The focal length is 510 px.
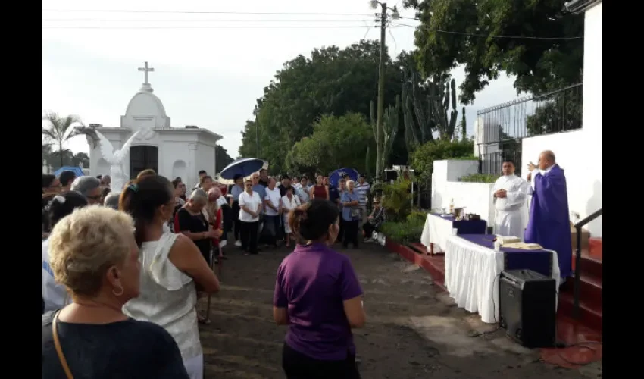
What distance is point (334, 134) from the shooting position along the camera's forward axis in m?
28.9

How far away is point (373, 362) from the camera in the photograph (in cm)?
530

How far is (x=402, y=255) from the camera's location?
1155 cm

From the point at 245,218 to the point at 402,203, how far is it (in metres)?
4.40

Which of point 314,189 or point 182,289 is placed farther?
point 314,189

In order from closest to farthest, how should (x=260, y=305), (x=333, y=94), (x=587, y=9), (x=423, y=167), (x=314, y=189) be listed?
(x=260, y=305), (x=587, y=9), (x=314, y=189), (x=423, y=167), (x=333, y=94)

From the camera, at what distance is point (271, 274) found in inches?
377

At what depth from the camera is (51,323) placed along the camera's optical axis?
159cm

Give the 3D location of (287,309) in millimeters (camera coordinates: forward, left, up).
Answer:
(3008, 204, -711)

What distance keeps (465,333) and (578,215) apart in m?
4.25

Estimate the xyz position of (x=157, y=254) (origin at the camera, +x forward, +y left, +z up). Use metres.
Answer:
(2.54, 0.82, -0.32)

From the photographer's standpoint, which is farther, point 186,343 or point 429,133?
point 429,133

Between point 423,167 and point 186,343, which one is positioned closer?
point 186,343

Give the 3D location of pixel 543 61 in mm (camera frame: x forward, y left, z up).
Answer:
(17375, -7576, 4364)

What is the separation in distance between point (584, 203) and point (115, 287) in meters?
8.95

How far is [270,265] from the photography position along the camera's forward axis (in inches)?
410

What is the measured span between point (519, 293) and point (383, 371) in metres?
1.69

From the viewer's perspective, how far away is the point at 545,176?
723cm

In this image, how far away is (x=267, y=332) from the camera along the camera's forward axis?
6258mm

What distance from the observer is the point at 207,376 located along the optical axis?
16.1ft

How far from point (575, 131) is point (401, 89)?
1068 inches

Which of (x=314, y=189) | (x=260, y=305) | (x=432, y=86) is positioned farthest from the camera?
(x=432, y=86)

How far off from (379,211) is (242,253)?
4.19 m
